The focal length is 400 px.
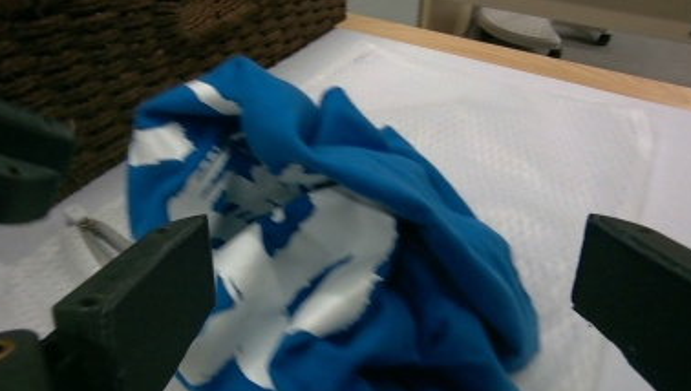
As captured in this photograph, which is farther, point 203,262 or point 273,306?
point 273,306

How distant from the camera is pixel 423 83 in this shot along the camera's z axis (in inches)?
14.10

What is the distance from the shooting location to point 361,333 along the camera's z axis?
0.106m

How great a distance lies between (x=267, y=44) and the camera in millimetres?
374

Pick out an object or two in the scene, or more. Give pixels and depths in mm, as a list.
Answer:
- white textured towel (536, 141): 288 mm
- brown wicker basket (108, 41): 254 mm

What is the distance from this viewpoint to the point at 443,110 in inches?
12.57

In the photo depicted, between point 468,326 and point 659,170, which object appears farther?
point 659,170

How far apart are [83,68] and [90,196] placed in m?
0.081

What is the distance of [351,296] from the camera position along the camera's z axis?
10.4 centimetres

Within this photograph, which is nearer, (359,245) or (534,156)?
(359,245)

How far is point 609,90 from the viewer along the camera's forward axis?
0.368m

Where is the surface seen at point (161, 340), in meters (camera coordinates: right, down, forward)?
(-0.032, 0.026, 0.070)

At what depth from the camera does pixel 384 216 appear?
10.5cm

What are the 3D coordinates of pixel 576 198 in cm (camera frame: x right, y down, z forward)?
(14.8, 0.2, 24.9)

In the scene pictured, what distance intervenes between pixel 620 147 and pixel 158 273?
31.6 centimetres

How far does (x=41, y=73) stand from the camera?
0.754ft

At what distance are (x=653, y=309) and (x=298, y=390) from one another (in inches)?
3.09

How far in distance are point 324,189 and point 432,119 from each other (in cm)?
22.1
